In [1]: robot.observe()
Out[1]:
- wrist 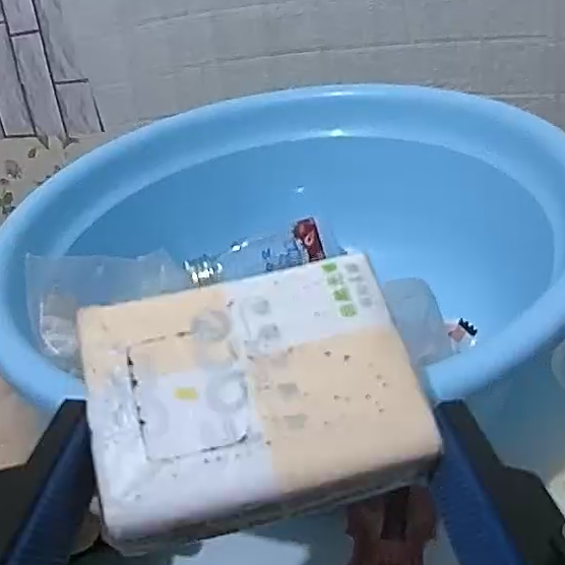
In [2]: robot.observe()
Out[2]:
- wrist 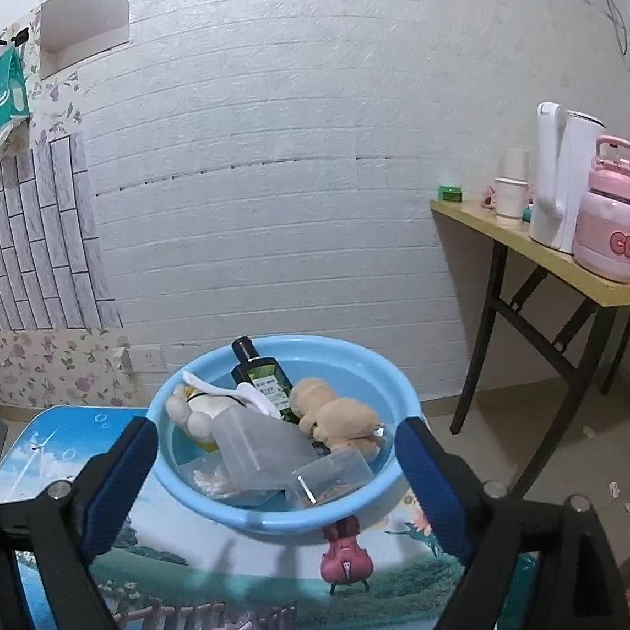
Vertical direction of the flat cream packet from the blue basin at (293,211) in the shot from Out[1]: down
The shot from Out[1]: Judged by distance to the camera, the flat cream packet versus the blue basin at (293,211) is closer.
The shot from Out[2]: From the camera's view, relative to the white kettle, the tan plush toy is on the left.
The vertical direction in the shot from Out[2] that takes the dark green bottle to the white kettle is up.
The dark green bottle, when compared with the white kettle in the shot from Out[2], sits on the left.
